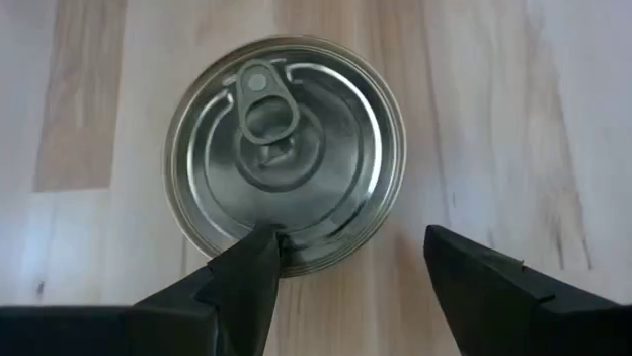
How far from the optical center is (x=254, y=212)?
11.6 centimetres

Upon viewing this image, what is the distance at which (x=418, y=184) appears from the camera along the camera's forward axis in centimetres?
14.3

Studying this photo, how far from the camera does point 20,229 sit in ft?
0.555

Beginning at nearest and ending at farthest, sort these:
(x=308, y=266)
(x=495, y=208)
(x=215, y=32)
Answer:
(x=308, y=266), (x=495, y=208), (x=215, y=32)

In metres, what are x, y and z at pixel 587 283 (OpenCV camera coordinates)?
(0.107, 0.041, 0.124)

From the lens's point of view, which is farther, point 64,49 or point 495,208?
point 64,49

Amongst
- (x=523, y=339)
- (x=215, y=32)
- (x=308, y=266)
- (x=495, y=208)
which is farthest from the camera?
(x=215, y=32)

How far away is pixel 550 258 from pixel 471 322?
7.6 centimetres

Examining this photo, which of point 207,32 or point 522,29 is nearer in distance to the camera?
point 522,29

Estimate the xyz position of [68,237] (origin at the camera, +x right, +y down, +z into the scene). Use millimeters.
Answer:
(-123, 30, 164)

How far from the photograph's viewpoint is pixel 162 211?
0.522 feet

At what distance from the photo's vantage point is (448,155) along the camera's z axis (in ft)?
0.471

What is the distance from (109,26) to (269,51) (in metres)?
0.128

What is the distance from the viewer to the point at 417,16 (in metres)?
0.160

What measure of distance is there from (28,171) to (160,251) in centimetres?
9.1

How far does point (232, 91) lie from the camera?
0.394ft

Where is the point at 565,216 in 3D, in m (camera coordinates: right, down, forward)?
(0.102, 0.016, 0.130)

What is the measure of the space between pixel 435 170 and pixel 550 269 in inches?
2.34

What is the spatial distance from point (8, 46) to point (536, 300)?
0.919 ft

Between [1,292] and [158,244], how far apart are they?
85 mm

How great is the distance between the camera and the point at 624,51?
141 mm

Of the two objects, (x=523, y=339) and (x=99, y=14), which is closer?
(x=523, y=339)

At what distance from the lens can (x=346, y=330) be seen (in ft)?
0.441
